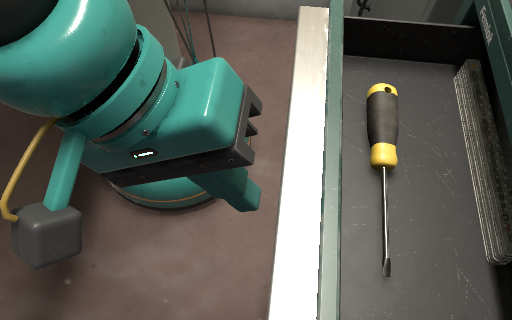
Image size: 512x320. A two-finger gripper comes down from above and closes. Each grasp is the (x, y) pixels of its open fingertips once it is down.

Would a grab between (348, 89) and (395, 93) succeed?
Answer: No

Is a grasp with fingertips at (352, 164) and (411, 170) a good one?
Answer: Yes

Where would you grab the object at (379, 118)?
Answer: [[359, 174], [405, 178]]

